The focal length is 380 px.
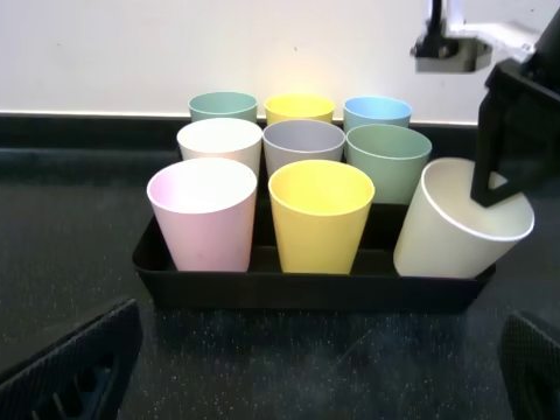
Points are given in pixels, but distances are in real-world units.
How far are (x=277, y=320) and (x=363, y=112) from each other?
0.257 metres

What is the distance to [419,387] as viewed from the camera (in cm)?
23.2

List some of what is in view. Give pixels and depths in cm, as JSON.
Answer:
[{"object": "ninth", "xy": [461, 228], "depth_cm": 22.9}, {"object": "tray", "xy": [169, 280], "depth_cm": 26.7}]

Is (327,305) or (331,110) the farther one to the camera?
(331,110)

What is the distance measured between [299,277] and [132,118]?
35.6 cm

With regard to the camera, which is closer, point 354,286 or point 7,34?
point 354,286

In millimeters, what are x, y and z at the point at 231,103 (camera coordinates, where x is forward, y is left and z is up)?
(441, 55, 123)

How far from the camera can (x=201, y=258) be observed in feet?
0.869

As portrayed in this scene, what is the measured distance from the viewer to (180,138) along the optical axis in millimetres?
345

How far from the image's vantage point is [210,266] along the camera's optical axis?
273 millimetres

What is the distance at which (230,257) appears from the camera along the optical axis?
0.897ft

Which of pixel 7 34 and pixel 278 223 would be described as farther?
pixel 7 34

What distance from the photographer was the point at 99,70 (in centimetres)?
48.4

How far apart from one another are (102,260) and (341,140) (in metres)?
0.239

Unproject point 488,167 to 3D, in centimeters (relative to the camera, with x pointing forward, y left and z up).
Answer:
(23.2, -13.2, 2.7)

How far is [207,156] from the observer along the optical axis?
1.057 ft

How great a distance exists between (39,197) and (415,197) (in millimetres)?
392

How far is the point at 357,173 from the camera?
0.917 ft
